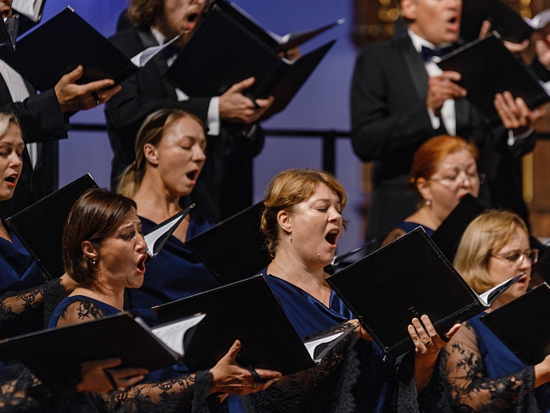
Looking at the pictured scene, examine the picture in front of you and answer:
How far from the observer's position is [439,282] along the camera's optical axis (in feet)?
18.3

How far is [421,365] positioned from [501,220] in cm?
108

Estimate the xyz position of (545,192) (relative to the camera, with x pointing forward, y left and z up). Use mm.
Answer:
(14433, -1802, 96)

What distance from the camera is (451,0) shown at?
29.3 ft

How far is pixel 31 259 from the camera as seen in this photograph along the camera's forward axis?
6408 millimetres

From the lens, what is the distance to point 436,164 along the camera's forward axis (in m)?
7.97

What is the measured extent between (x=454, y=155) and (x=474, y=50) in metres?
0.43

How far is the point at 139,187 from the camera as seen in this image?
744 centimetres

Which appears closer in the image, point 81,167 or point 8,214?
point 8,214

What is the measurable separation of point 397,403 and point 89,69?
1638mm

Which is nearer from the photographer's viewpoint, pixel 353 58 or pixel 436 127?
pixel 436 127

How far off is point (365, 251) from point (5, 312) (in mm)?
2750

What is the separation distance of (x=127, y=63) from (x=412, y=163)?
2.00m

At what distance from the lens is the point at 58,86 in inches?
271

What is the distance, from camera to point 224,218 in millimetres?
8296

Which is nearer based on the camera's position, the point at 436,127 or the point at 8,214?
the point at 8,214

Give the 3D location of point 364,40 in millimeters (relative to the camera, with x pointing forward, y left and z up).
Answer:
(14562, -605, 1119)

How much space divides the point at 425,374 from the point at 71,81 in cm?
158

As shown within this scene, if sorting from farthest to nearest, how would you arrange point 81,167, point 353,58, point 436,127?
point 353,58
point 81,167
point 436,127

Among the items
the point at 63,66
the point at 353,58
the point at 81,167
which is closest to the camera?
the point at 63,66

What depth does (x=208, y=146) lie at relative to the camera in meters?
7.95

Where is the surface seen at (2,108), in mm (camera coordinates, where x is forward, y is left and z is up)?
(6888, 870, 314)

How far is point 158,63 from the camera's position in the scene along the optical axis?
813 cm
